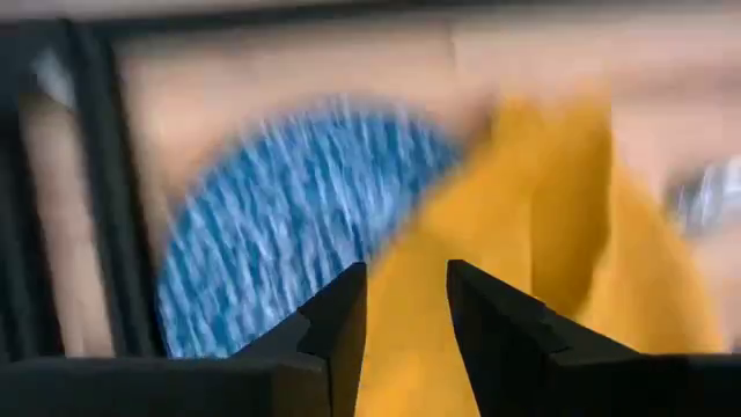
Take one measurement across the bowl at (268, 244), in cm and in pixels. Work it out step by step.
Actual span ≈ 18.9 cm
Opposite edges: (158, 307), (410, 119)
Span in pixels = √((410 - 158)² + (307 - 119)²) = 314 px
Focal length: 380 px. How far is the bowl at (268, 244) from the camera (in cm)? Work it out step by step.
Distance from the camera = focal length · actual span / span in pixels = 380 · 18.9 / 314 = 22.9 cm
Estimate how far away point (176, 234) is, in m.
0.21
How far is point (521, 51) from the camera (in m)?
0.25
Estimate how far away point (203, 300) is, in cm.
21.3
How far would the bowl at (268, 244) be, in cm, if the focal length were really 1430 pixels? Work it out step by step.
Distance from the camera = focal length · actual span / span in pixels = 1430 · 18.9 / 314 = 86.1 cm
